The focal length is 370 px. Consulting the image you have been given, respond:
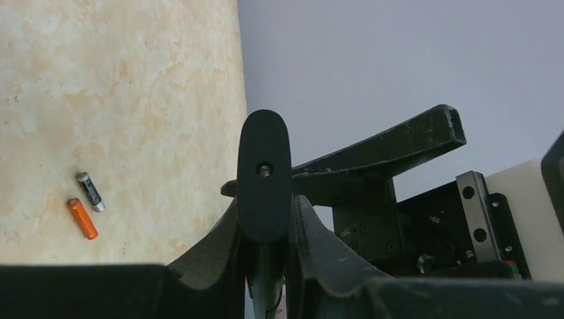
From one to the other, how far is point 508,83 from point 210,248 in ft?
2.733

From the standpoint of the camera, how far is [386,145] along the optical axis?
0.188 meters

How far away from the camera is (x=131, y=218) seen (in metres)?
0.405

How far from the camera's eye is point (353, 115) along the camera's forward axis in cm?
83.5

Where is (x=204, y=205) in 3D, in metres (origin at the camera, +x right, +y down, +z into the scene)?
(-0.126, 0.075, 0.599)

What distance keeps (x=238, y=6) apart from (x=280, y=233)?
2.629 feet

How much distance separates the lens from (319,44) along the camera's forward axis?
0.803m

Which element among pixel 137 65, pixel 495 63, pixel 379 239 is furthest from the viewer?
pixel 495 63

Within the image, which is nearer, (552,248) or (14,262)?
(552,248)

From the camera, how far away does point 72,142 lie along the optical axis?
1.052 feet

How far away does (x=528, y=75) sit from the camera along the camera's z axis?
744 millimetres

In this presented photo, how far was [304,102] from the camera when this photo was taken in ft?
2.784

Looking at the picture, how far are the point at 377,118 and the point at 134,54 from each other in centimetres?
56.2

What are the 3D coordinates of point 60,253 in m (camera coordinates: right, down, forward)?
(-0.187, 0.079, 0.307)

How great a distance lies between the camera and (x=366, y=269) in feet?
0.278

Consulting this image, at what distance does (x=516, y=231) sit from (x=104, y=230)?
0.343 m

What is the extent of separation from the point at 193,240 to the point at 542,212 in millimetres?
475

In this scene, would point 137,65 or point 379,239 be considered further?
point 137,65

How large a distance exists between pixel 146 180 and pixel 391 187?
31.8 centimetres

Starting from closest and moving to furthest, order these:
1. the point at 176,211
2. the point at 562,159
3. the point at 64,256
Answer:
the point at 562,159 → the point at 64,256 → the point at 176,211

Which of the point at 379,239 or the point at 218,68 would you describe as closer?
the point at 379,239

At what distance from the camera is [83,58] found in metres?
0.331

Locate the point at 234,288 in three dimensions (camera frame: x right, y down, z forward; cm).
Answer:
(-1.3, 3.5, 10.1)
